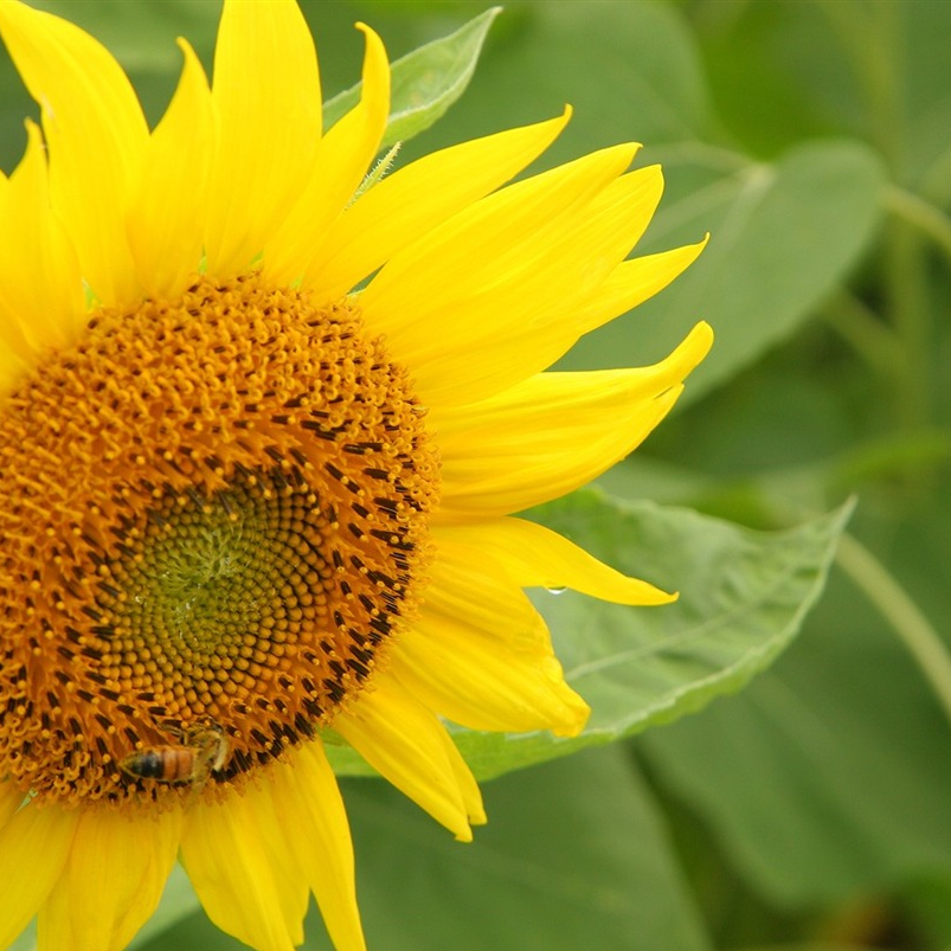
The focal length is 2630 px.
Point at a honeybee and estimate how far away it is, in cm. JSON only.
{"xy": [181, 758], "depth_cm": 30.1}
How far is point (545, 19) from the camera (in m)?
0.468
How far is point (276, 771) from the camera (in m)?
0.315
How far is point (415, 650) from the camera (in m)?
0.319
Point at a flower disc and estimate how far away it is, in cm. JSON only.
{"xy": [181, 537], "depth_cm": 30.4}
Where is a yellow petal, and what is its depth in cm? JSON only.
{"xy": [509, 277], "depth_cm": 30.4}
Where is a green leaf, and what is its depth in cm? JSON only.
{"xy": [670, 635], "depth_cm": 35.7}
